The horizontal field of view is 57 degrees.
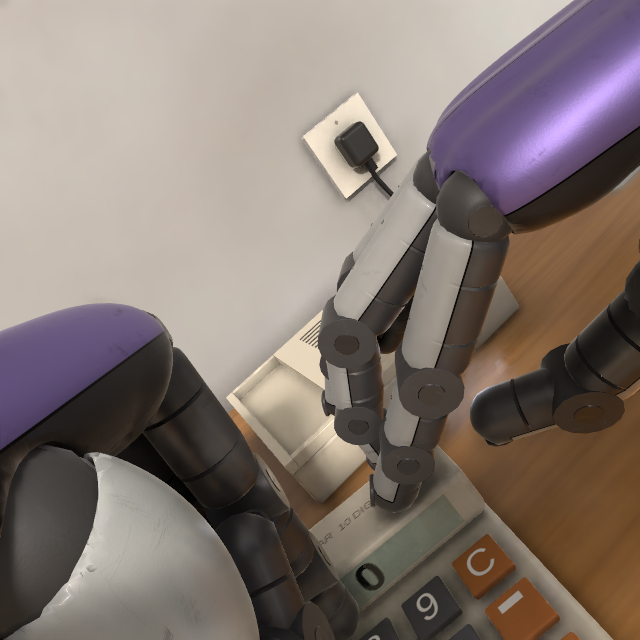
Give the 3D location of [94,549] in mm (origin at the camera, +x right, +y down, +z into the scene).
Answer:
(-44, 45, 114)

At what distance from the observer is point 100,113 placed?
56.7 centimetres

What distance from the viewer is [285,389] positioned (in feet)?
1.73

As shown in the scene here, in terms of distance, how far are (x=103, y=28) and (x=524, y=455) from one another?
1.739ft

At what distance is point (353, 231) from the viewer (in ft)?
2.25

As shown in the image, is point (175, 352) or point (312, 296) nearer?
point (175, 352)

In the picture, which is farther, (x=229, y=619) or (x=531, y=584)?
(x=531, y=584)

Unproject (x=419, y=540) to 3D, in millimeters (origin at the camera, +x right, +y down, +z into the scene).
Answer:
(51, 112, 297)

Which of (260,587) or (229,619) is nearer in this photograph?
(229,619)

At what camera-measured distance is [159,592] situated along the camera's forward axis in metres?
0.12

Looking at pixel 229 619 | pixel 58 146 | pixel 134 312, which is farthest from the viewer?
pixel 58 146

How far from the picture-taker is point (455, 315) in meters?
0.22

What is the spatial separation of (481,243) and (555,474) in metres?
0.17

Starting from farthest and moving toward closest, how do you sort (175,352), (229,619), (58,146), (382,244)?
(58,146) → (382,244) → (175,352) → (229,619)

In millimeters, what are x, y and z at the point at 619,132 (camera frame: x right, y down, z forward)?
(94, -59, 182)

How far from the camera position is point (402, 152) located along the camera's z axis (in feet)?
2.28

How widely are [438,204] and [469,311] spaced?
42 millimetres

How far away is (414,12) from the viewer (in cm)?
67.4

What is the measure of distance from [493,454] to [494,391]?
10.3 centimetres

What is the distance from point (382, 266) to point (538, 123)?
8.9 cm

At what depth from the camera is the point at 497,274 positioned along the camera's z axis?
0.22 m

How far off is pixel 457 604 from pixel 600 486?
0.10 meters

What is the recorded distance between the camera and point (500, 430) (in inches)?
10.53
